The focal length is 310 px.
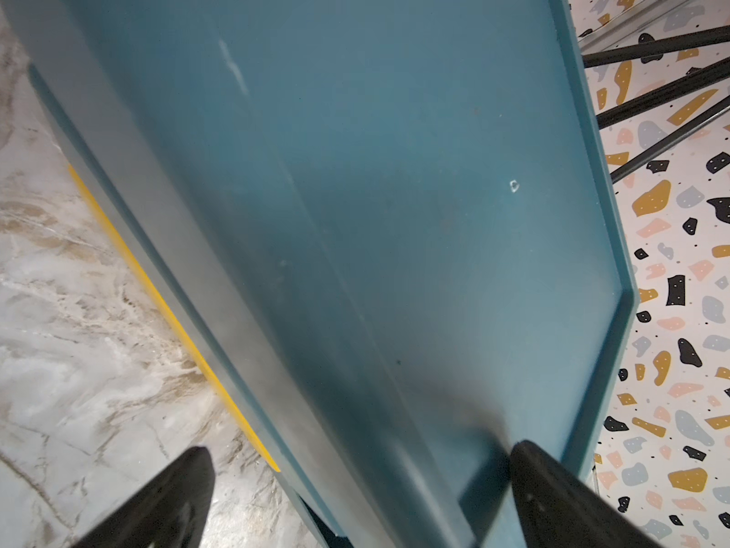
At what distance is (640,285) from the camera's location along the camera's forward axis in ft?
1.993

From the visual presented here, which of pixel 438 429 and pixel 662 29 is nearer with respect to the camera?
pixel 438 429

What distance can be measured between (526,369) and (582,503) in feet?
0.142

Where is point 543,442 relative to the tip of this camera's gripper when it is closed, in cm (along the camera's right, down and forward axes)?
(6.5, 0.3, 1.5)

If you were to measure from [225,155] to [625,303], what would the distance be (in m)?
0.212

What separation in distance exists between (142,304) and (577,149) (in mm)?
281

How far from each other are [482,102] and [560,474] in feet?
0.329

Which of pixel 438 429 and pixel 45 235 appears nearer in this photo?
pixel 438 429

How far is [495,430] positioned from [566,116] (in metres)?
0.132

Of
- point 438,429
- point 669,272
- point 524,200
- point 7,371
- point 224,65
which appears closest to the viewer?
point 224,65

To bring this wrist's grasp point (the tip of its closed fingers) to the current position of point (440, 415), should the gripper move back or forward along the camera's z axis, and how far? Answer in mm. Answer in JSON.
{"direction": "back", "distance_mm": 18}

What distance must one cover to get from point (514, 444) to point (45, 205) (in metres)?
0.284

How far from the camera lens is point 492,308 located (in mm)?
94

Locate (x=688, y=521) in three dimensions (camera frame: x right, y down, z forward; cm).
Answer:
(63.3, 45.2, 59.0)

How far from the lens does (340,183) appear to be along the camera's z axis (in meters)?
0.061

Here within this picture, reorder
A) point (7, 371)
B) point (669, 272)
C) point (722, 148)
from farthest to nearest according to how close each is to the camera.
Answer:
point (669, 272), point (722, 148), point (7, 371)

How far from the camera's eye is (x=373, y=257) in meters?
0.065

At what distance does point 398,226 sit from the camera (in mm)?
71

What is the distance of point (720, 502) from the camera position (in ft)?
1.830

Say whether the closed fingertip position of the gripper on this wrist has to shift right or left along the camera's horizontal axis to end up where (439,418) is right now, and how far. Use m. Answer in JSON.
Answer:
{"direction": "right", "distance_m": 0.020}

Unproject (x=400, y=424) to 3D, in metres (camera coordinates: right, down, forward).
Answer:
(0.007, 0.029, 0.063)

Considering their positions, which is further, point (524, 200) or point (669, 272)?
point (669, 272)

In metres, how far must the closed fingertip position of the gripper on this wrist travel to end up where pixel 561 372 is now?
0.086

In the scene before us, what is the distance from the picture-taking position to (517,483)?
0.088 metres

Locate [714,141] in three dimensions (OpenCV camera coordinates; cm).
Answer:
(57.6, -20.4, 52.2)

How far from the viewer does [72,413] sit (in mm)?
190

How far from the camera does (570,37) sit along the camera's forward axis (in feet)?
0.470
